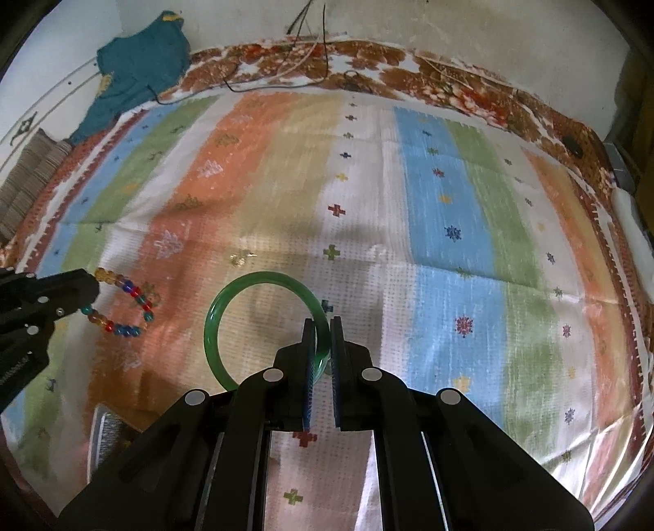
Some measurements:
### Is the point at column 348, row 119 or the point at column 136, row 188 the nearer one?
The point at column 136, row 188.

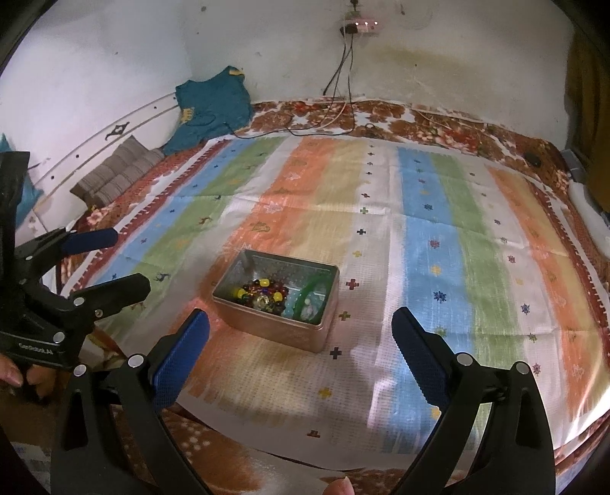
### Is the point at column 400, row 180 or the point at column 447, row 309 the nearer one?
The point at column 447, row 309.

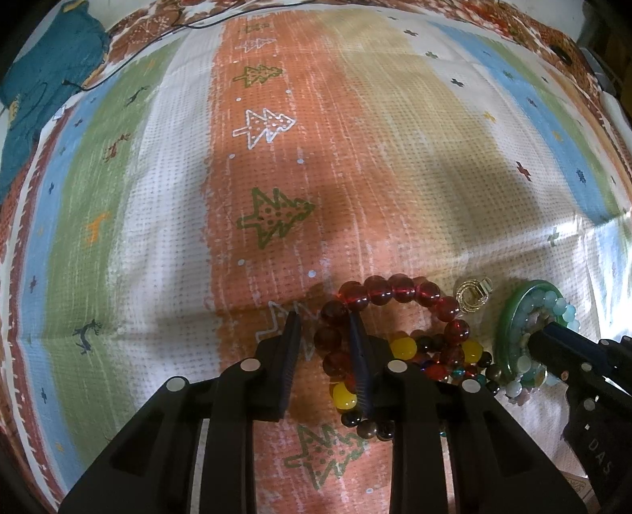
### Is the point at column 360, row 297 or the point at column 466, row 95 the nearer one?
The point at column 360, row 297.

